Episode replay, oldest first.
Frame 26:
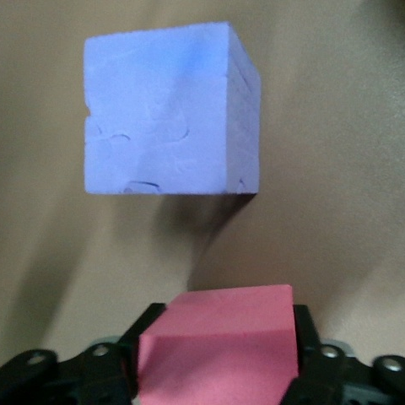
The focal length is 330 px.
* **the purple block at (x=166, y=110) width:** 7.7 cm.
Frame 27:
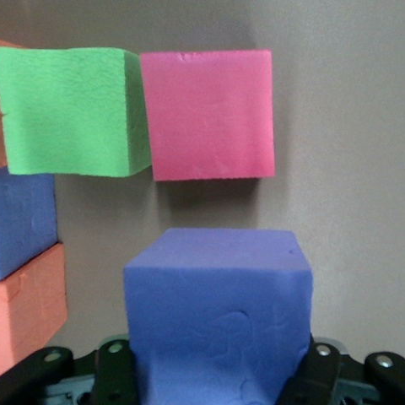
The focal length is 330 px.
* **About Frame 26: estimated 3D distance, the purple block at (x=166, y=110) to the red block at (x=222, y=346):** 8.7 cm.
